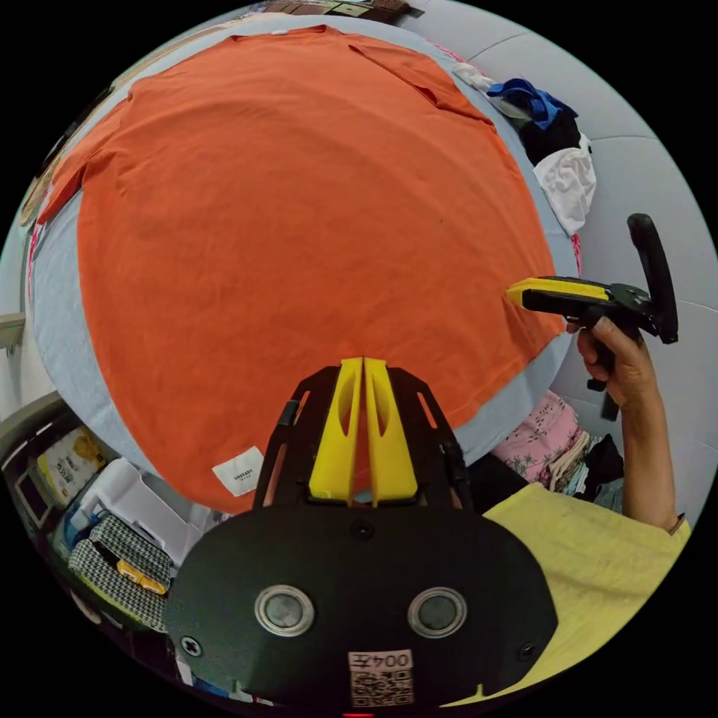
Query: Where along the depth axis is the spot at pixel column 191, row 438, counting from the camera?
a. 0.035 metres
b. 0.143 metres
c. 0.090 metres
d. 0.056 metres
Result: b
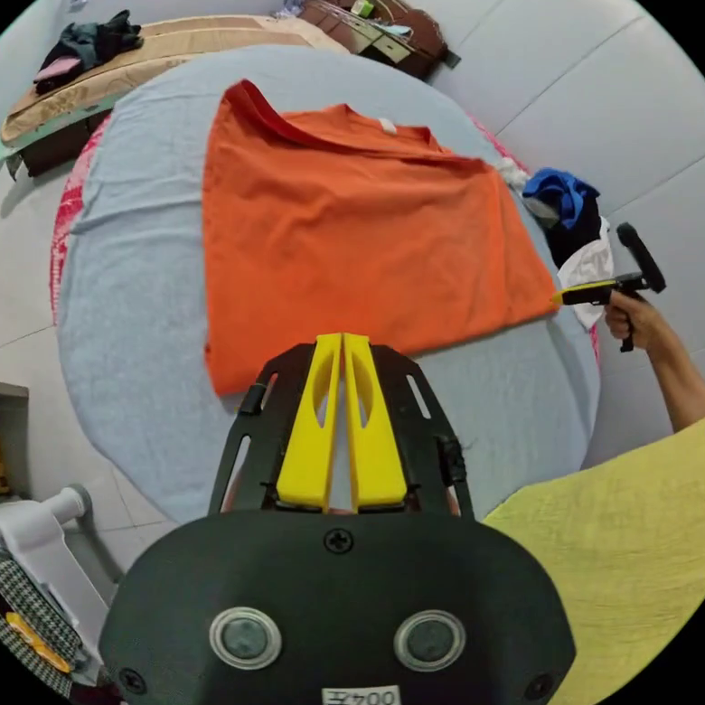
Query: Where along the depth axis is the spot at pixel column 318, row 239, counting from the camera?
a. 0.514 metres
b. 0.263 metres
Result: b
